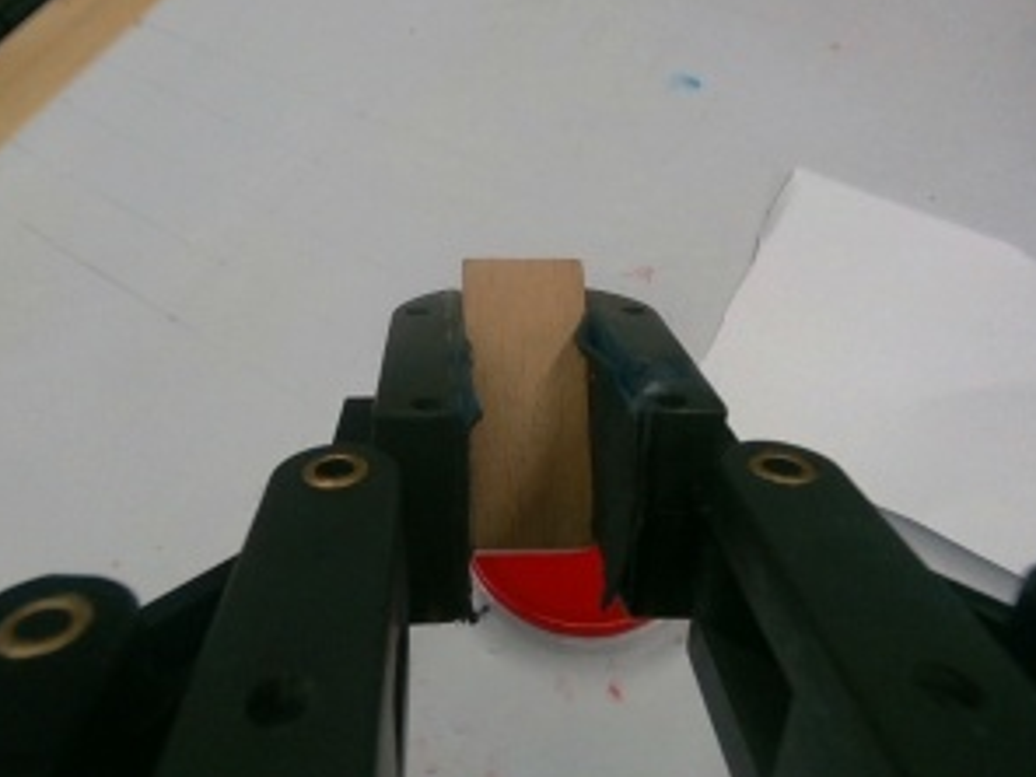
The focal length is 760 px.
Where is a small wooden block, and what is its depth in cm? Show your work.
Position in the image: (523, 292)
Opposite edges: (522, 262), (532, 549)
Apparent span = √((532 - 522)² + (549 - 262)²) = 287 px
Physical span ≈ 3.9 cm
Distance = focal length × physical span / apparent span = 760 × 3.9 / 287 = 10.3 cm
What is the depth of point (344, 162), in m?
0.321
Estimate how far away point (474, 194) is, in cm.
30.3
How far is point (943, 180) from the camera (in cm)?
27.0
